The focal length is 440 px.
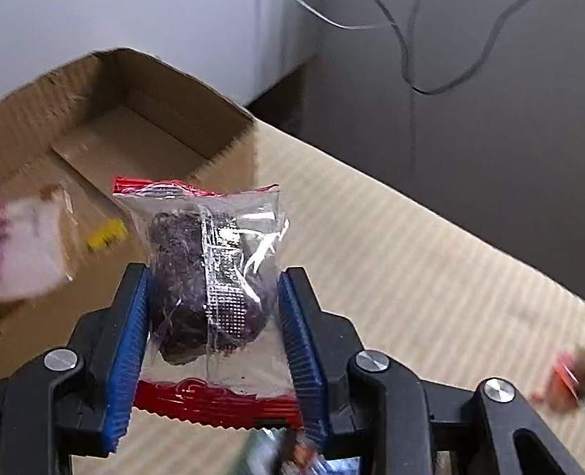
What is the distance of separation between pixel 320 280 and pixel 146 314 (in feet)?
0.567

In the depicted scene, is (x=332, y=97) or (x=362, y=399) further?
(x=332, y=97)

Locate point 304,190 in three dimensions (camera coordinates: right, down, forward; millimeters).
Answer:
(8, -33, 312)

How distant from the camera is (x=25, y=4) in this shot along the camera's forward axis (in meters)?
0.248

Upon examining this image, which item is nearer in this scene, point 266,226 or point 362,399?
point 362,399

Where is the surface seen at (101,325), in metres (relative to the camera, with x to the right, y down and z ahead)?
(-0.042, 0.021, 0.091)

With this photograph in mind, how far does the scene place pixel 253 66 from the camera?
54.8 cm

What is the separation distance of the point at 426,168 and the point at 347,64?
0.680 ft

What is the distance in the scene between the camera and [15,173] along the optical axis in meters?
0.295

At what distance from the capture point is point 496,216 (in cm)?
64.7

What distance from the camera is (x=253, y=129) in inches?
10.12

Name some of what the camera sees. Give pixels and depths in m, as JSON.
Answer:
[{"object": "striped cloth", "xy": [456, 287], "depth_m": 0.270}]

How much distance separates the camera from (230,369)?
11.2 centimetres

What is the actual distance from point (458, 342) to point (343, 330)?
18.0 centimetres

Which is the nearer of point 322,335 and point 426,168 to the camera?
point 322,335

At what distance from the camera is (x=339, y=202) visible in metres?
0.307

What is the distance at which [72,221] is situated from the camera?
0.238 meters

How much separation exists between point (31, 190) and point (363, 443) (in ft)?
1.006
